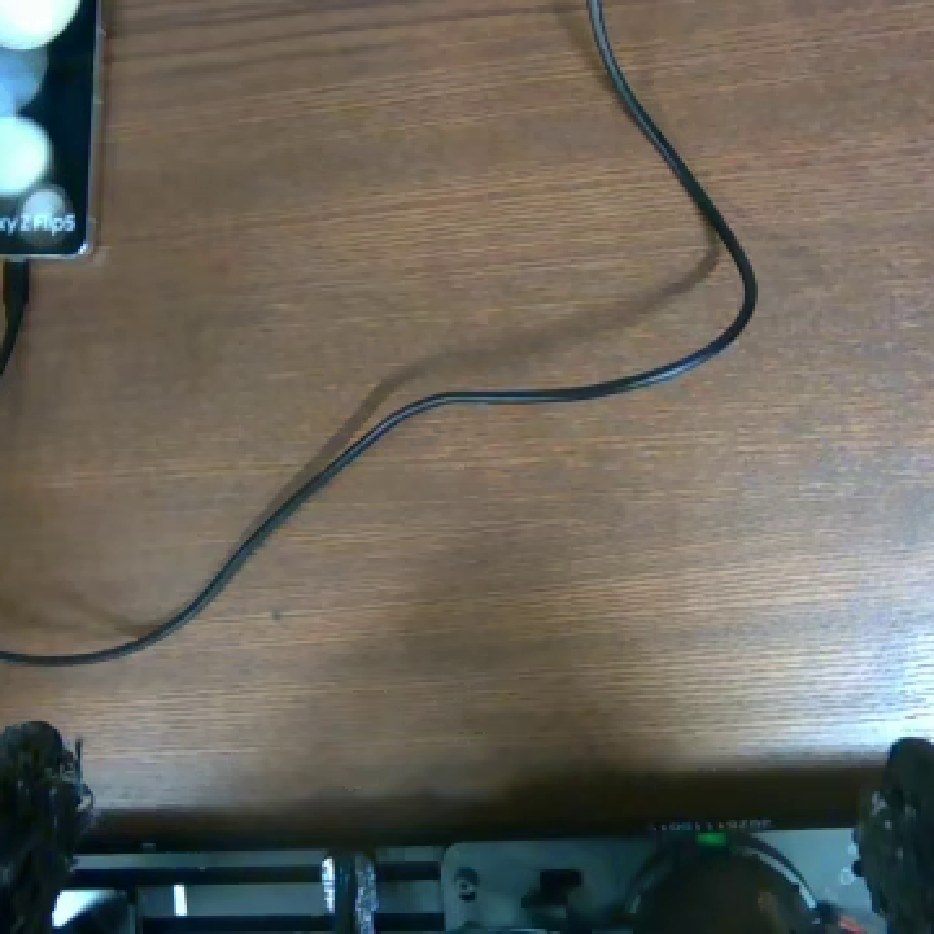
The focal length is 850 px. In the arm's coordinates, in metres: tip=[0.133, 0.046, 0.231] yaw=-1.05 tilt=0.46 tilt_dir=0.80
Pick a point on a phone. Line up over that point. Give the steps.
Phone: pixel (24, 79)
Where the gripper would land: (565, 563)
Gap right in the image ≈ -0.234 m
Gap up in the image ≈ 0.206 m
Image right, in the arm's axes = (cos(yaw), sin(yaw)) = (cos(-1.05), sin(-1.05)) = (0.498, -0.867)
Image up, in the arm's axes = (-sin(yaw), cos(yaw)) = (0.867, 0.498)
Move = gap right × image right + gap up × image up = -0.234 × (0.498, -0.867) + 0.206 × (0.867, 0.498) = (0.062, 0.305) m
Target = tip + move = (0.133, 0.046) + (0.062, 0.305) = (0.195, 0.351) m
Length of the move = √(0.062² + 0.305²) = 0.311 m
Lined up already (within 0.02 m)? 0.311 ≥ 0.02, so no
